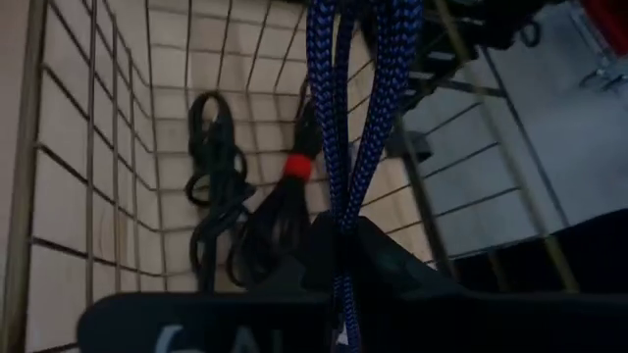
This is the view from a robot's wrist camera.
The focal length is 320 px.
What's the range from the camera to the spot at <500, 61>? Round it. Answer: 222cm.
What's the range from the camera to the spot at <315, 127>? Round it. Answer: 27cm.
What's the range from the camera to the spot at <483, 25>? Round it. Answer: 48cm.
